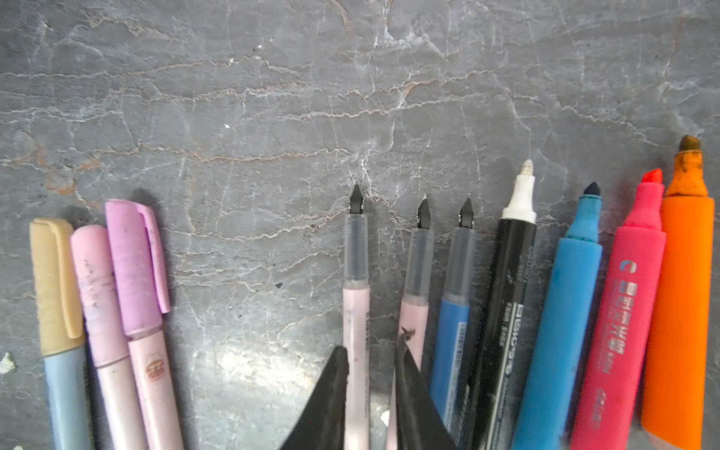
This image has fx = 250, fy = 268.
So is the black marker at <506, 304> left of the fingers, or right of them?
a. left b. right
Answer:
b. right
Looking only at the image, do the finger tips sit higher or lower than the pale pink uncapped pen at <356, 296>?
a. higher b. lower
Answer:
b. lower
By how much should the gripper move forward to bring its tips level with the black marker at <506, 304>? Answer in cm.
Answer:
1.5 cm
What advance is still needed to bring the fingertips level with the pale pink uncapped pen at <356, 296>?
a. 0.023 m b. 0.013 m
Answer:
a. 0.023 m
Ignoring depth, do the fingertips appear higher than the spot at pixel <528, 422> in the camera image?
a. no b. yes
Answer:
b. yes
